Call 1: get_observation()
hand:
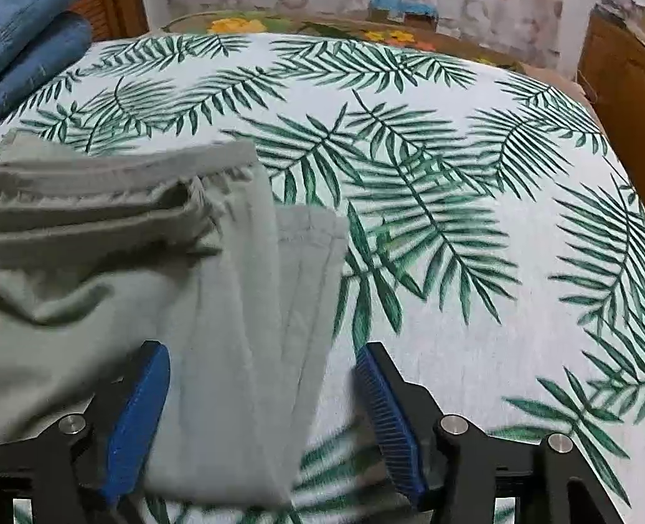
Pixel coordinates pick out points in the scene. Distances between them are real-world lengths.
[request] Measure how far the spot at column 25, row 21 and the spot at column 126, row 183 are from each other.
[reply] Roughly 10.5in in a straight line.
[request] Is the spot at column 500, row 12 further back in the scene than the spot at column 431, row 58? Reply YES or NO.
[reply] YES
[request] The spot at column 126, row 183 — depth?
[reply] Somewhere near 5.7in.
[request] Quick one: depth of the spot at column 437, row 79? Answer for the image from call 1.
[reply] Somewhere near 11.2in.
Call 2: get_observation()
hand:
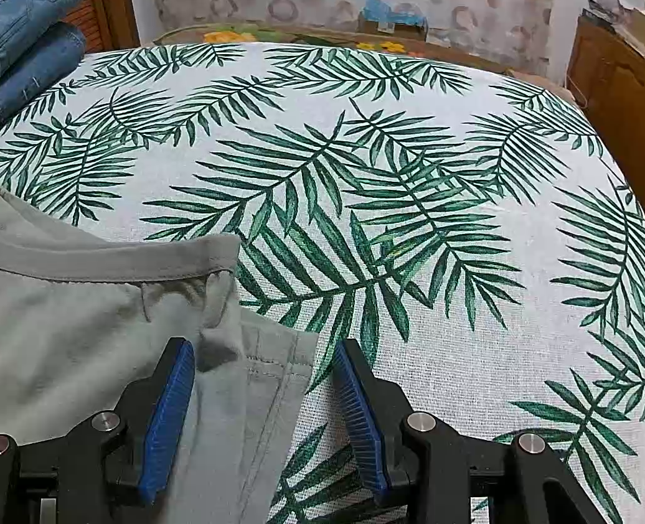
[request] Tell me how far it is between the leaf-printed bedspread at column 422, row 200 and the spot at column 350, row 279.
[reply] Looks like 2.6in.
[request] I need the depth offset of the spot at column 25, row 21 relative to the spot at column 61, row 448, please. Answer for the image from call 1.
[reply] by 6.5in
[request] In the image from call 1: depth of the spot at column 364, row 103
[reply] About 9.9in from the camera.
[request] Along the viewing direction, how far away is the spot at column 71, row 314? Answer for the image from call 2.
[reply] The camera is 4.9in from the spot at column 71, row 314.
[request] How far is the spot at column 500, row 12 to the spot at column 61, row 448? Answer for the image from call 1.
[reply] Approximately 80.9in.
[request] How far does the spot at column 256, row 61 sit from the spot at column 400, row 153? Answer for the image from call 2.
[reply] Around 7.1in.
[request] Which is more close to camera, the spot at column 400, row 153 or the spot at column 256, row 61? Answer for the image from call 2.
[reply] It looks like the spot at column 400, row 153 is nearer.
